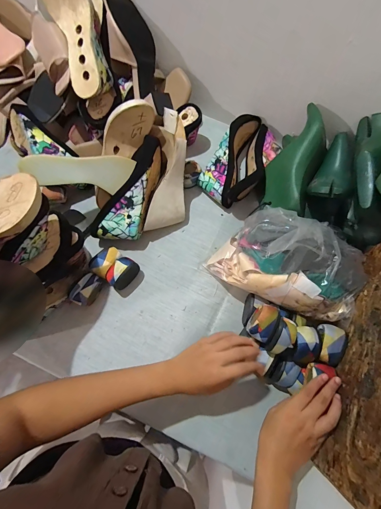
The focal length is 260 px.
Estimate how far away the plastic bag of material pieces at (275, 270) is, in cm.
49.0
